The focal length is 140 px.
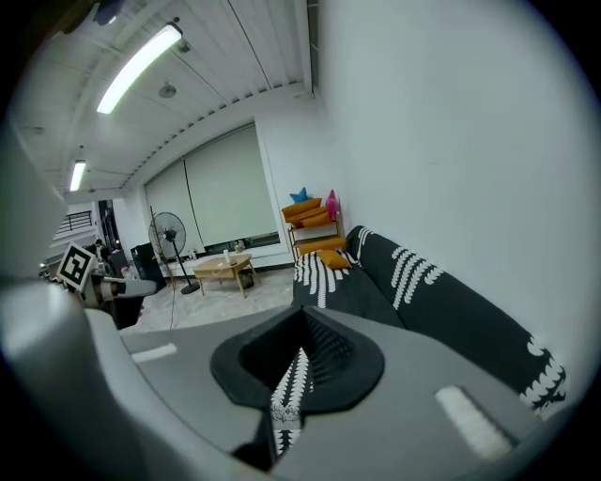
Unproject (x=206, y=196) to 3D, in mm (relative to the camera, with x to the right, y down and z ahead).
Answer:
(-1772, -746, 2199)

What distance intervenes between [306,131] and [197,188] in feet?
7.02

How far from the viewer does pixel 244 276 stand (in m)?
1.88

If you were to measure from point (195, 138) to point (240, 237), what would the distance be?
1949 millimetres

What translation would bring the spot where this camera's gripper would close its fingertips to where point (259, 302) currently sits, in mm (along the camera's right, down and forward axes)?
(-498, 682, 1370)

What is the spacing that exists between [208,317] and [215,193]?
194.1 cm

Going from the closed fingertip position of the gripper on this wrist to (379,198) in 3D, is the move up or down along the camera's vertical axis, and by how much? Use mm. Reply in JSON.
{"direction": "up", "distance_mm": 303}

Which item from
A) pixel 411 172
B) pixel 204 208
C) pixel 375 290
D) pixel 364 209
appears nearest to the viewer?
pixel 411 172

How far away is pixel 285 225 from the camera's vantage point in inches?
81.59

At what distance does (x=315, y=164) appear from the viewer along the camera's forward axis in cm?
176.8

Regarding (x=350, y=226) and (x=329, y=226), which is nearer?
(x=350, y=226)

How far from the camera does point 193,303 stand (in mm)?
1559

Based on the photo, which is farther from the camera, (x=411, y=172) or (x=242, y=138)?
(x=242, y=138)

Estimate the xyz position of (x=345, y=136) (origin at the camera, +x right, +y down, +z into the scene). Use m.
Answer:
(0.383, -0.953, 1.134)

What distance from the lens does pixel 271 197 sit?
2.00m

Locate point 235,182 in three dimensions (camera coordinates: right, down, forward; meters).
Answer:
(-1.121, -0.900, 2.074)

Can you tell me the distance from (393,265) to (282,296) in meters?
1.26

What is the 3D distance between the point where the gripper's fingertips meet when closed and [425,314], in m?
0.54

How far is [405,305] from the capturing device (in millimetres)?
482

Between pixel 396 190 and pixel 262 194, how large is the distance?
6.174 ft

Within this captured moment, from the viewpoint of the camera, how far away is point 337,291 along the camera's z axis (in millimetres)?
824

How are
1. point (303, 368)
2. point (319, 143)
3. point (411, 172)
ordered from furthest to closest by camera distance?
point (319, 143) → point (411, 172) → point (303, 368)

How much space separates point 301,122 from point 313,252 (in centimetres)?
179.1

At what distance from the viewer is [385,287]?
0.67m

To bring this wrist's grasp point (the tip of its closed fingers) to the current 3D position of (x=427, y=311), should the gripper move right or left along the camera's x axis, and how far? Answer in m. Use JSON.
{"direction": "right", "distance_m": 0.425}

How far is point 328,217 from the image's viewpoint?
1.67 metres

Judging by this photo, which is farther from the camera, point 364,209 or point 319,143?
point 319,143
